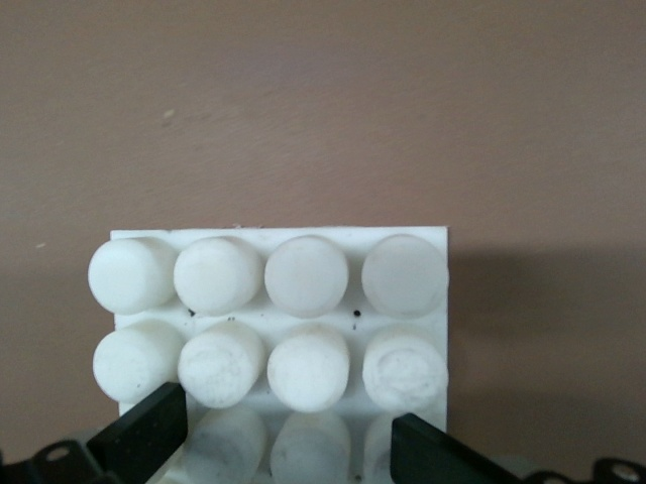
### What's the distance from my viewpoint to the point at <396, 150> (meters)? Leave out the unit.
0.142

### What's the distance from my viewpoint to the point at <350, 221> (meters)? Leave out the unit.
0.146

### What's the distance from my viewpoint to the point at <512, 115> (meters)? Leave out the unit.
0.136

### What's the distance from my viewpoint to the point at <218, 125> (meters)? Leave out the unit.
0.150

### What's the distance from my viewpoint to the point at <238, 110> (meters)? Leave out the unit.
0.149

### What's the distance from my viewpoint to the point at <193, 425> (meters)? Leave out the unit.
0.138

